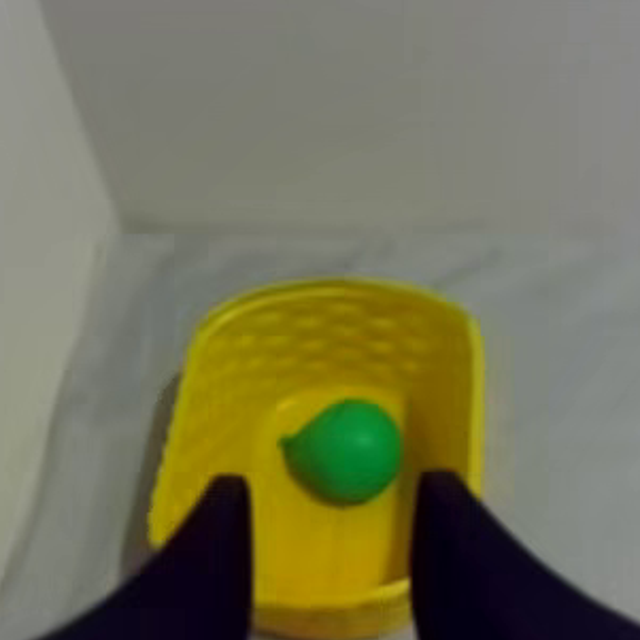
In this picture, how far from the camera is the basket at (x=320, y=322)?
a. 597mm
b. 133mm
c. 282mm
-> a
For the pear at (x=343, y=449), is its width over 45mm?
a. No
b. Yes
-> b
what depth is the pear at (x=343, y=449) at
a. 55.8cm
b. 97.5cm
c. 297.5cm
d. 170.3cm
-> a
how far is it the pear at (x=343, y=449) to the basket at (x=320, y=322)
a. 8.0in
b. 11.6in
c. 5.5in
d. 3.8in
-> d
